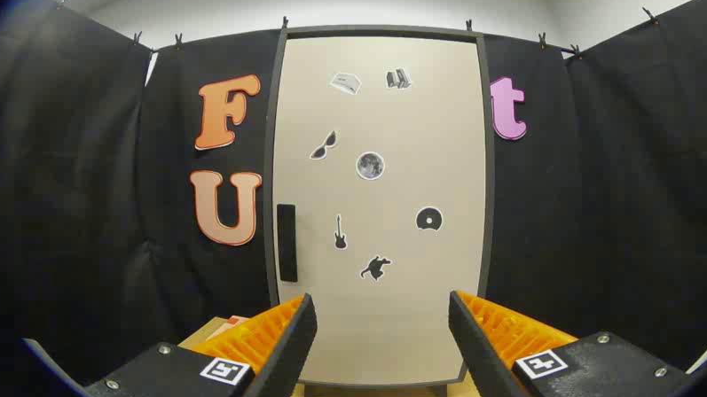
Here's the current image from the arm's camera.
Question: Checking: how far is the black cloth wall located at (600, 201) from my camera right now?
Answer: 820 mm

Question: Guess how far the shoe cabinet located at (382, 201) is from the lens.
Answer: 465 mm

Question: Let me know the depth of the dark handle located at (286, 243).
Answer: 458 mm

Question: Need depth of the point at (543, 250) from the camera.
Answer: 1051 mm

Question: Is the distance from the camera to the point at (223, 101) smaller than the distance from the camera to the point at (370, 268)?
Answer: no

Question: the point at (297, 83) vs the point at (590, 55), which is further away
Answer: the point at (590, 55)

